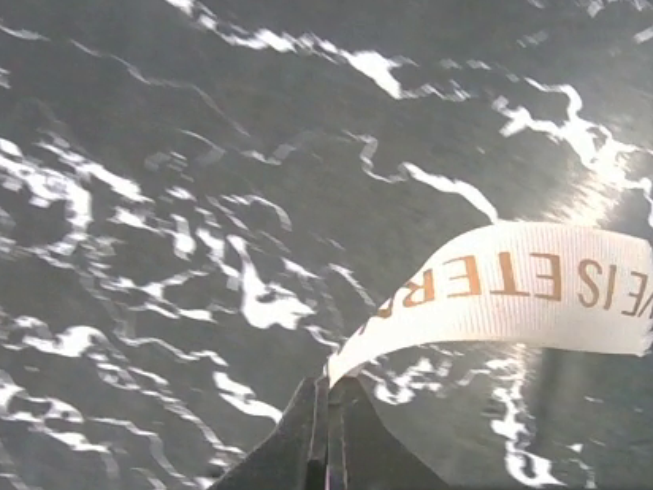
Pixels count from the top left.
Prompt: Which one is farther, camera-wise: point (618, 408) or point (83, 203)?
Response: point (83, 203)

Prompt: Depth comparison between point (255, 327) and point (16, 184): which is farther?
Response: point (16, 184)

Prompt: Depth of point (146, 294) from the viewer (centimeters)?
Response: about 38.8 cm

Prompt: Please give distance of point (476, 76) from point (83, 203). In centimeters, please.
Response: about 23.7 cm

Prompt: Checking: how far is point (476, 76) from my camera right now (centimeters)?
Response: about 30.2 cm

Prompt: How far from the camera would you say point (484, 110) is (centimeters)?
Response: about 30.1 cm

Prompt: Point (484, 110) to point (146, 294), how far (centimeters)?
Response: about 20.8 cm

